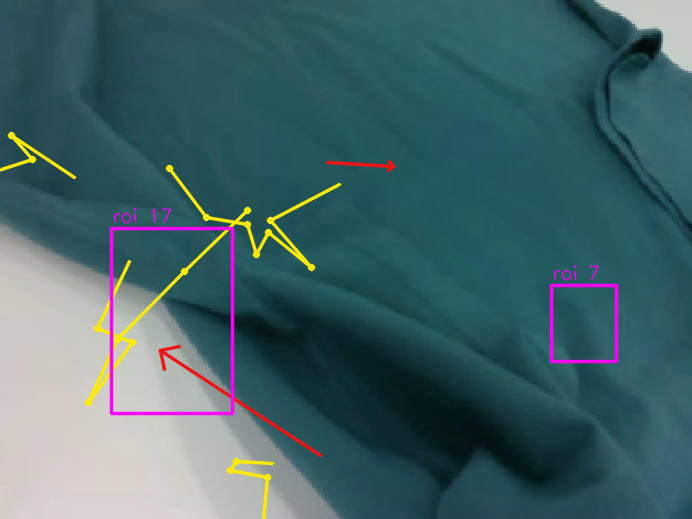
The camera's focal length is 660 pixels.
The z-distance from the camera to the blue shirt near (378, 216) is 32 centimetres.
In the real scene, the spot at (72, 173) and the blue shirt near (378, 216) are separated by 14 centimetres, point to point.
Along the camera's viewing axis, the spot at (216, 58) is 39 centimetres out.
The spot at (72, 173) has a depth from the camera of 31 centimetres.
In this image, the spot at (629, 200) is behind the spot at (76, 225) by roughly 8 centimetres.
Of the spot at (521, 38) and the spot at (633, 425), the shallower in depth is the spot at (633, 425).
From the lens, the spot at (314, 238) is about 30 centimetres away.
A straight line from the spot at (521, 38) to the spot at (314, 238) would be 25 centimetres long.
